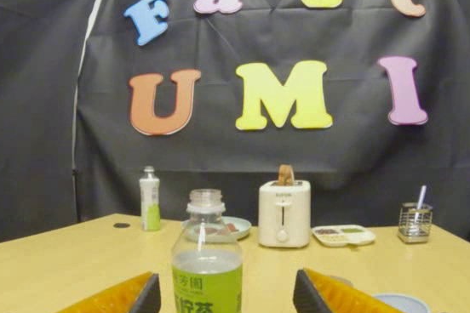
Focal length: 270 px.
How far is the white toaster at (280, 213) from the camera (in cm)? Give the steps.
True size ≈ 12.2 cm
Opposite edges: (258, 213), (310, 213)
Size in the image = 310 − 258 = 52 px
Depth = focal length × true size ÷ size in the image = 270 × 12.2 ÷ 52 = 63.3 cm
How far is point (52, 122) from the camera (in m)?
0.998
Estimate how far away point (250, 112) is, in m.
0.958
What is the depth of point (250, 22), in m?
0.954
